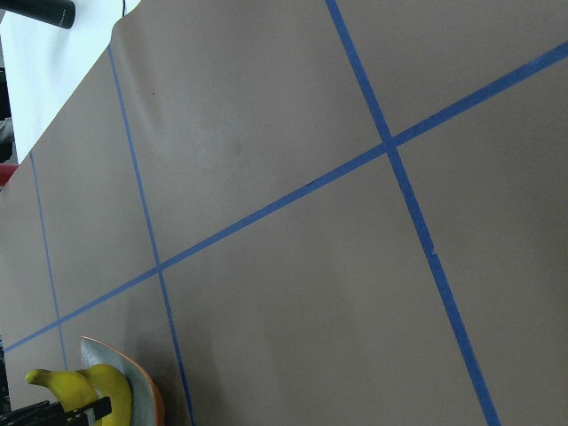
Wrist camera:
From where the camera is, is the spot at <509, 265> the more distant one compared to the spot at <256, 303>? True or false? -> false
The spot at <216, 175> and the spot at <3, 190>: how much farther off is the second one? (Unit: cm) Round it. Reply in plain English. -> 55 cm behind.
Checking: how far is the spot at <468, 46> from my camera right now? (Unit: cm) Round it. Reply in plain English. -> Its depth is about 33 cm.
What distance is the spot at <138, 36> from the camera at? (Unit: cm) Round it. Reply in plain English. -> It's roughly 64 cm from the lens.
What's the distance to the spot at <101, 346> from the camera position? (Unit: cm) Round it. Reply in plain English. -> About 62 cm from the camera.
